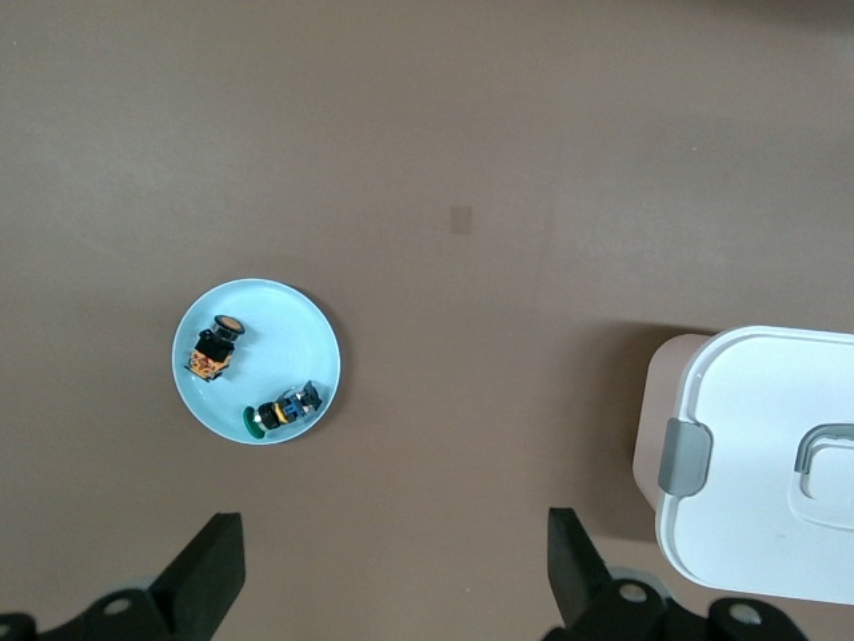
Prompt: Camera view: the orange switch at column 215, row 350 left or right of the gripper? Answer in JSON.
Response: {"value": "left"}

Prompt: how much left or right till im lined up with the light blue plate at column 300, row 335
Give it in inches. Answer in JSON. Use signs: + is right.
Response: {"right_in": -5}

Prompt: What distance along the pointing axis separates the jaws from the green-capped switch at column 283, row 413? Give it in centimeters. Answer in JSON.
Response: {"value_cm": 38}

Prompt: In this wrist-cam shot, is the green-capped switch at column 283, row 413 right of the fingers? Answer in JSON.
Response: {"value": false}

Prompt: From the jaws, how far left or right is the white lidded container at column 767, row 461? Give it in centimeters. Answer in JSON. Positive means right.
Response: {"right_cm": 30}

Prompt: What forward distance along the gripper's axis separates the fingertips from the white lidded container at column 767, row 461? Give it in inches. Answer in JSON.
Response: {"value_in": 11}

